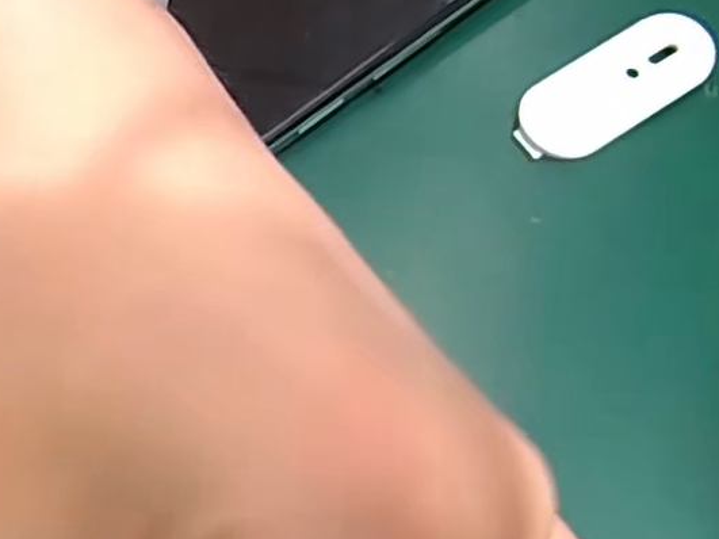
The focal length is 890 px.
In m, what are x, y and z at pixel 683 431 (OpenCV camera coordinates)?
(0.063, 0.031, 0.174)

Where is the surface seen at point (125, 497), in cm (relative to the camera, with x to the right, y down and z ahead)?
(-2.1, 2.1, 8.0)

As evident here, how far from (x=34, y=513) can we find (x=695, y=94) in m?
0.170

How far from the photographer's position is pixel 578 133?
0.195 m

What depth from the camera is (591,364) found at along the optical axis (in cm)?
18.1

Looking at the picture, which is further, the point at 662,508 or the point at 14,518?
the point at 662,508

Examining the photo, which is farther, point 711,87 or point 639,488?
point 711,87

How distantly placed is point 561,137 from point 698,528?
0.084m

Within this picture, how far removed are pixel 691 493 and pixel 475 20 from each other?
4.45 inches

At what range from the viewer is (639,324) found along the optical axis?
0.182 metres

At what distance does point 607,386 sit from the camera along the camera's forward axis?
179 millimetres

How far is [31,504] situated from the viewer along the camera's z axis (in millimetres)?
82

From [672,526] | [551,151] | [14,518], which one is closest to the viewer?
[14,518]

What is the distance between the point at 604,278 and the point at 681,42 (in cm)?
5.9

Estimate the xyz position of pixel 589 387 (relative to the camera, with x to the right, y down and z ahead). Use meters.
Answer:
(0.046, 0.024, 0.179)

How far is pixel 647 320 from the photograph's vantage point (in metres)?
0.182

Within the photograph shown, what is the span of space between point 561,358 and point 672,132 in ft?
0.187

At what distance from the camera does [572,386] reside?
0.591 ft

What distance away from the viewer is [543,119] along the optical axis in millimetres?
195

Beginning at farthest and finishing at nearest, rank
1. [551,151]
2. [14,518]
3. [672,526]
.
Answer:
[551,151]
[672,526]
[14,518]

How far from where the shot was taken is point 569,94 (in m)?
0.197

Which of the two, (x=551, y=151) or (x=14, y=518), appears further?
(x=551, y=151)

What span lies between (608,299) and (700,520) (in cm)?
4.6
